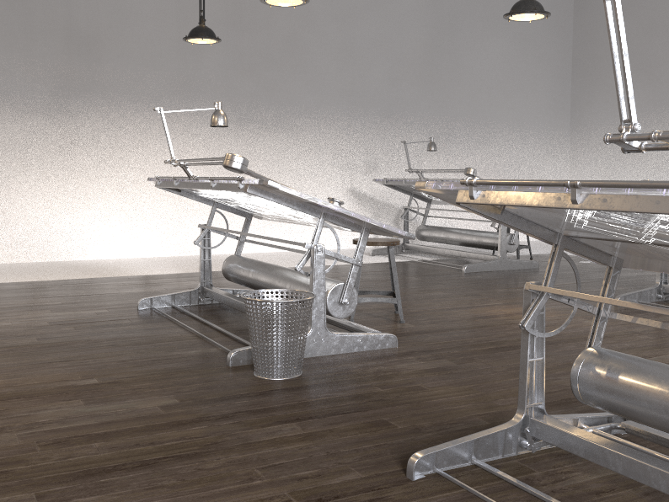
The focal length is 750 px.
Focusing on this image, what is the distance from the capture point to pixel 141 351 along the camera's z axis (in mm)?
3911

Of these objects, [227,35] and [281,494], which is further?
[227,35]

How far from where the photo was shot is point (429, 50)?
10.1 m

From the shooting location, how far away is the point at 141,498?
214 centimetres

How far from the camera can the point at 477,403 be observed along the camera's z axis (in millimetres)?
3118

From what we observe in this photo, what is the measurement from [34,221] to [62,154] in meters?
0.78

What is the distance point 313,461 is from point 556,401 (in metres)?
1.22

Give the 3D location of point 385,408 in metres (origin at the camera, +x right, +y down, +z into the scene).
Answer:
(0.20, 0.63, 3.01)

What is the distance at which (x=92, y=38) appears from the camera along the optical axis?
7.95 m

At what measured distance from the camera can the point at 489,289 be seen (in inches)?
248

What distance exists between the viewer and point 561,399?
3188 millimetres

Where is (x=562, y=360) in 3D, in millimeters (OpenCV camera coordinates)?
(1164, 557, 3873)

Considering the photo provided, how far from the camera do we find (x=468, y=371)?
3.61 metres

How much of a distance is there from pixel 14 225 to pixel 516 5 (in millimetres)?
5526

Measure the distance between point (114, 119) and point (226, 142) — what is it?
134 cm

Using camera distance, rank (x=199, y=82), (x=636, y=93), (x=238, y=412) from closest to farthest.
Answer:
(x=238, y=412) < (x=199, y=82) < (x=636, y=93)

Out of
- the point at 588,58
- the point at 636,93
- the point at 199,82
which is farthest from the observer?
the point at 588,58

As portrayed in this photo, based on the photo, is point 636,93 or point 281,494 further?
point 636,93

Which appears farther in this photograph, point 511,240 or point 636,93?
point 636,93

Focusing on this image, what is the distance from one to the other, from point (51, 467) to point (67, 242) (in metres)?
6.07

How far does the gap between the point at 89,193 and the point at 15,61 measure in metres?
1.56

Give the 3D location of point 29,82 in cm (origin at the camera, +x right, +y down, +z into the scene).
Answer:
(-321, -177, 769)

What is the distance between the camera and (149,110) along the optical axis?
27.3ft
